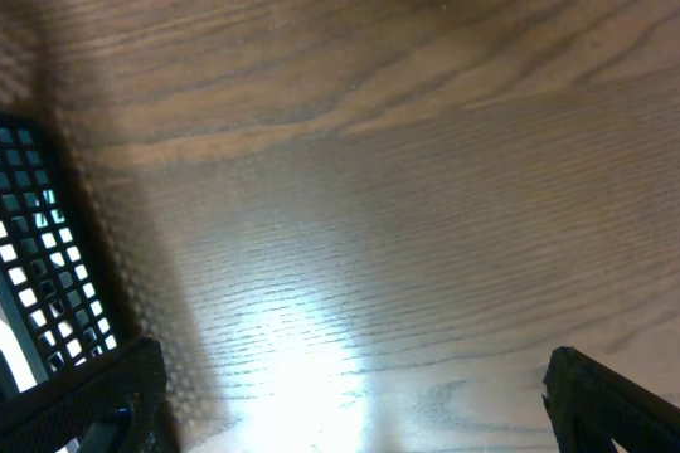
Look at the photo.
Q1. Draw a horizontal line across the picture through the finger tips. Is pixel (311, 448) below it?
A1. Yes.

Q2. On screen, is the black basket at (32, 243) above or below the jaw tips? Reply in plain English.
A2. The black basket at (32, 243) appears above the jaw tips in the 2D image.

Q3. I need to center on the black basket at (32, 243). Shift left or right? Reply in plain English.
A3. Measured against the claw, the black basket at (32, 243) lies left.

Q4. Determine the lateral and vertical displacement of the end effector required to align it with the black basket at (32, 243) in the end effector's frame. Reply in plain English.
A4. The sideways and vertical offset from the gripper's axis to the black basket at (32, 243) is 17.3 cm to the left and 2.8 cm down.

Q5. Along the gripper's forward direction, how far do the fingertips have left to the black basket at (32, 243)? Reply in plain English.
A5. Along where the gripper points, the separation between its tips and the black basket at (32, 243) is 12.1 cm.

